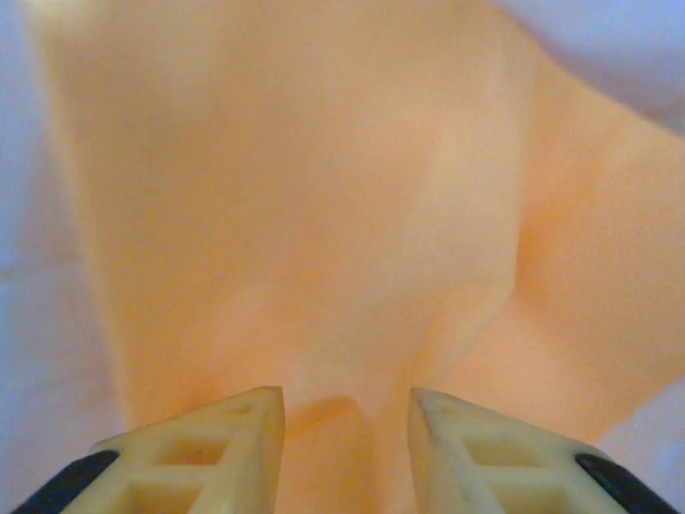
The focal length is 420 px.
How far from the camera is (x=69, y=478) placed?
0.058 meters

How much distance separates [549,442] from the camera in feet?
0.221

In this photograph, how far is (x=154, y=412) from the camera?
4.56 inches

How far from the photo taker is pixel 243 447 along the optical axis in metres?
0.066

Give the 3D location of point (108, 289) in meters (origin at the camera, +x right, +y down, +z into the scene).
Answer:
(-0.063, 0.009, 0.114)

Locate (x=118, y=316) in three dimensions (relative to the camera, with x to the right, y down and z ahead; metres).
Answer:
(-0.061, 0.016, 0.115)

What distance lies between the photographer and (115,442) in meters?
0.067

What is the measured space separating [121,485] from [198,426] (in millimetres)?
16

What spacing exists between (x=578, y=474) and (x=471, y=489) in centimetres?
1.6

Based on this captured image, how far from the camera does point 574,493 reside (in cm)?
5.6

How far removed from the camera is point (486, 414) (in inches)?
3.03

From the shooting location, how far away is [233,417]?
0.249 ft

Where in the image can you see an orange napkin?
(321, 214)
